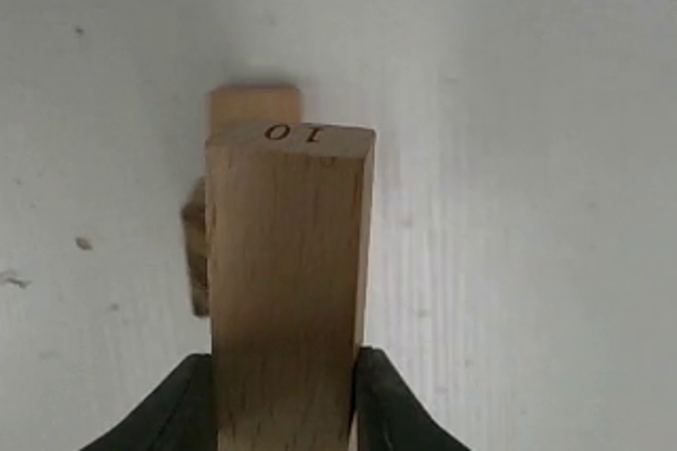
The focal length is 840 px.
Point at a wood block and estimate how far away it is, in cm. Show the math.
Position in the image: (286, 185)
Opposite edges: (212, 323), (360, 330)
Size in the image = √((360 - 212)² + (330 - 323)²) = 148 px
Real size ≈ 2.4 cm
Depth = focal length · real size / size in the image = 840 · 2.4 / 148 = 13.6 cm
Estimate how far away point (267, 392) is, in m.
0.142
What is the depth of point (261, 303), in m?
0.135
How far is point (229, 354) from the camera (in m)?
0.140
